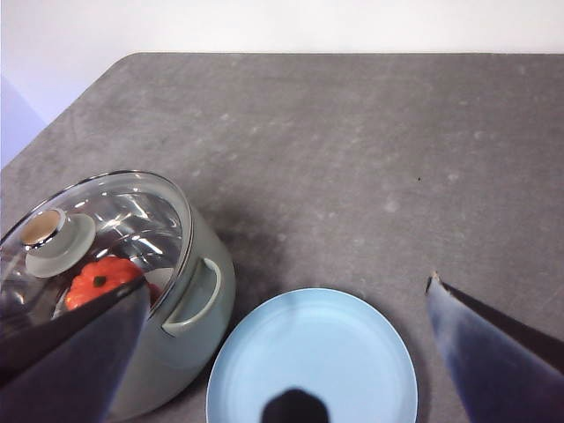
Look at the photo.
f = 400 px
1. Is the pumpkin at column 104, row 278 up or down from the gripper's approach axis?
down
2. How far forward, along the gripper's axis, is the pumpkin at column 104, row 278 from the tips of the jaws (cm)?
23.7 centimeters
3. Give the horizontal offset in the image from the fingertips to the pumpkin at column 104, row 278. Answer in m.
left: 0.186 meters
